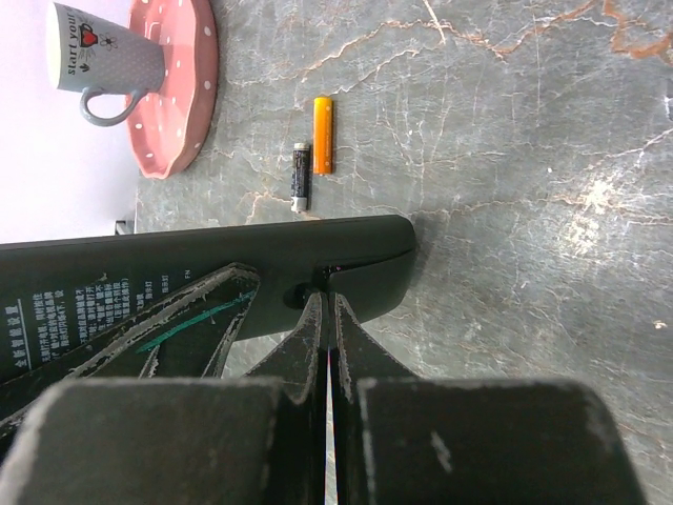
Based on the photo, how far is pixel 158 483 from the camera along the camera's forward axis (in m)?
0.029

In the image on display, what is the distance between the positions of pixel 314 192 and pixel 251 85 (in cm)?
10.8

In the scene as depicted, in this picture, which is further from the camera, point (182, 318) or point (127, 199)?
point (127, 199)

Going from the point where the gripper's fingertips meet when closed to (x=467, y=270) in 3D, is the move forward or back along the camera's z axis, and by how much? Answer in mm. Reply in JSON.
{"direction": "forward", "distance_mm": 31}

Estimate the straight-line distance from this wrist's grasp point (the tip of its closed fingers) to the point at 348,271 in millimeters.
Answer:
23

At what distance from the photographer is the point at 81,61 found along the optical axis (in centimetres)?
34.4

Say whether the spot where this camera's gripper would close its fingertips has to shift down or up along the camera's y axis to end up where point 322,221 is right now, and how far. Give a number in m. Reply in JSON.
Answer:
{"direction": "up", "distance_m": 0.032}

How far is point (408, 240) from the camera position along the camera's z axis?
0.190 metres

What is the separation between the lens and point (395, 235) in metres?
0.185

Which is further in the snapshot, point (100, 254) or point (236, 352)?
point (236, 352)

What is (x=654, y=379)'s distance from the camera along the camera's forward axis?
5.20 inches

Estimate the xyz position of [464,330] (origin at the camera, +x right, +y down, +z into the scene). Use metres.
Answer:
(0.058, 0.035, 0.183)

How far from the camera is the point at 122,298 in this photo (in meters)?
0.129

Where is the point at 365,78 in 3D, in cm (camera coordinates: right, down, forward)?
(1.6, -9.2, 21.7)

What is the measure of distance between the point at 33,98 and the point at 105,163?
10.4 centimetres

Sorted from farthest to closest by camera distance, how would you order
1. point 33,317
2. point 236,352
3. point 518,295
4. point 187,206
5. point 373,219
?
point 187,206, point 236,352, point 373,219, point 518,295, point 33,317

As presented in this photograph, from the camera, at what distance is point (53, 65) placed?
1.168 ft

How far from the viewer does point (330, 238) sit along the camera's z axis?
16.8 cm

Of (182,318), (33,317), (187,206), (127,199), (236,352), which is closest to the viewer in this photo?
(33,317)

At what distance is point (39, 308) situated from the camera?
116 mm

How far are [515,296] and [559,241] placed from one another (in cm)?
2.8

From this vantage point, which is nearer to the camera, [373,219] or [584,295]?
[584,295]

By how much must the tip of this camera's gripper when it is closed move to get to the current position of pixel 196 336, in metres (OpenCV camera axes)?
(-0.044, 0.010, -0.011)

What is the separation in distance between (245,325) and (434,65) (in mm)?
140

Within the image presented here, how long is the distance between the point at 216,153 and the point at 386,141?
19.2cm

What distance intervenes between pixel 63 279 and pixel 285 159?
177mm

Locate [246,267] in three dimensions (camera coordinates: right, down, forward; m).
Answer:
(-0.032, 0.005, 0.150)
